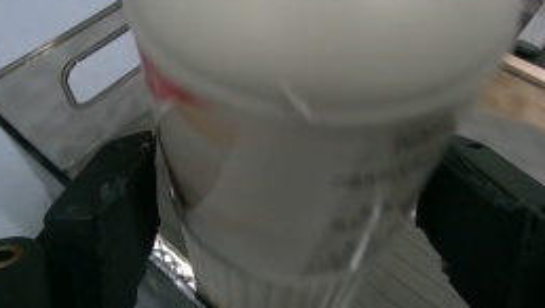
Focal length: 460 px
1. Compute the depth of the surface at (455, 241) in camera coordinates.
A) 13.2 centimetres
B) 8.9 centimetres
B) 8.9 centimetres
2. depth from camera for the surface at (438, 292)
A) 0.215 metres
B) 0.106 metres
A) 0.215 metres
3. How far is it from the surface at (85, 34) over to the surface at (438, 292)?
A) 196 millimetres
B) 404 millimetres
A) 196 millimetres
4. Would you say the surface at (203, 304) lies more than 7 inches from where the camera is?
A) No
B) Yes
A) No
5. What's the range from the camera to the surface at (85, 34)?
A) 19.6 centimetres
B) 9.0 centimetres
A) 19.6 centimetres
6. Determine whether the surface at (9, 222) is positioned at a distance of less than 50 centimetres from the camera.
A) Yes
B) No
A) Yes
